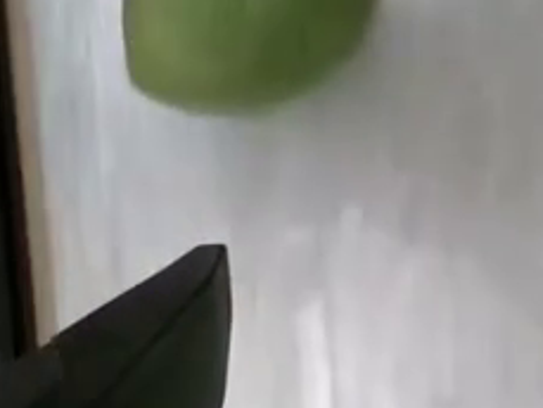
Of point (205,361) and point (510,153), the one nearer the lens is point (205,361).
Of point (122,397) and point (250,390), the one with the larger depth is point (250,390).
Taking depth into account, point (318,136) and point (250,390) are 7 cm apart.
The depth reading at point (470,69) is 19 cm.
